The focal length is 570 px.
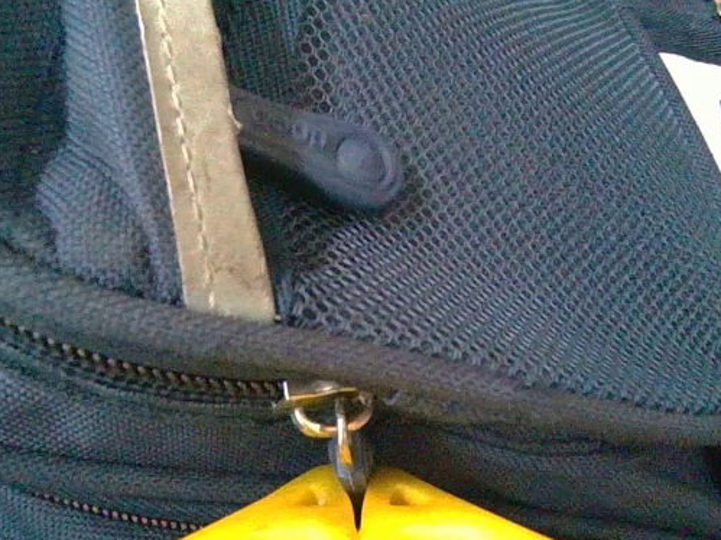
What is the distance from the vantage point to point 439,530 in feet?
0.229

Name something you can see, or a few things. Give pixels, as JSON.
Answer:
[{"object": "mesh pocket", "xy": [503, 155]}]

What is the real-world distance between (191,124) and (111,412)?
0.140 ft

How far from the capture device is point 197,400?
77 mm

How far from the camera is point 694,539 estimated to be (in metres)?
0.107

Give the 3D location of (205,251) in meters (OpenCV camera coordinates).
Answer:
(-0.019, -0.002, 0.069)

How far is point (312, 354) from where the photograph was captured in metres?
0.070

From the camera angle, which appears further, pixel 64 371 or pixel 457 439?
pixel 457 439

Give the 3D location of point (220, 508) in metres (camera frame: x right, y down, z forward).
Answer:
(-0.023, 0.039, 0.091)

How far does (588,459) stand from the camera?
3.84 inches

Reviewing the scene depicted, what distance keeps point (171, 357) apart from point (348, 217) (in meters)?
0.032

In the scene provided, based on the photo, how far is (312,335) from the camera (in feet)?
0.232

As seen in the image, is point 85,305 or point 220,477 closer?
point 85,305

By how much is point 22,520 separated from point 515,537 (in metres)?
0.079

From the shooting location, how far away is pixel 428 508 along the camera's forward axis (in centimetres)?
7.4

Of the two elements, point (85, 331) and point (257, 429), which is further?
point (257, 429)

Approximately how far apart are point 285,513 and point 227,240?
3.6cm

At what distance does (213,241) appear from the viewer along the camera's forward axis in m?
0.070
